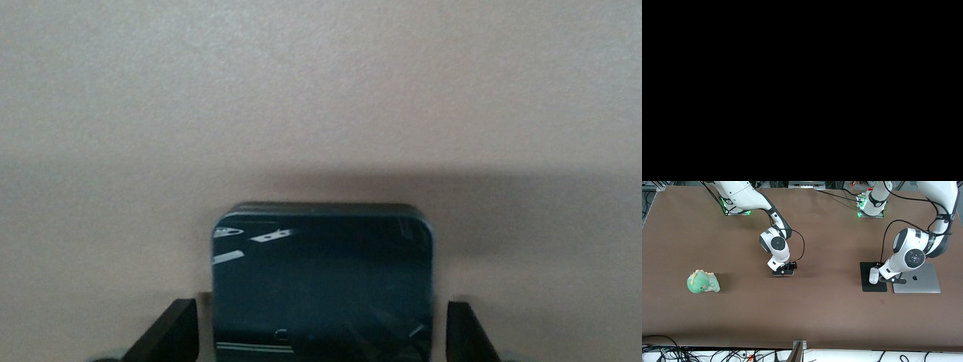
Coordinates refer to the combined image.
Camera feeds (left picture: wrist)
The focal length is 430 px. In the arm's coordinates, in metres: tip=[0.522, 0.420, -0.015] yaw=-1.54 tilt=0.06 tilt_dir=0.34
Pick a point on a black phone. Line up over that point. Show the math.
Black phone: at (322, 316)
Spot straight below the gripper: (326, 312)
Error right in the picture ≈ 0.000 m
Error up in the picture ≈ 0.008 m
Picture right, in the arm's axes = (cos(yaw), sin(yaw)) = (cos(-1.54), sin(-1.54)) = (0.031, -1.000)
Picture up, in the arm's axes = (-sin(yaw), cos(yaw)) = (1.000, 0.031)
Move = error right * picture right + error up * picture up = 0.000 * (0.031, -1.000) + 0.008 * (1.000, 0.031) = (0.008, 0.000) m
Goal = tip + move = (0.522, 0.420) + (0.008, 0.000) = (0.530, 0.420) m
Distance to move = sqrt(0.008^2 + 0.000^2) = 0.008 m
Lined up to begin with (within 0.02 m)? 0.008 < 0.02, so yes
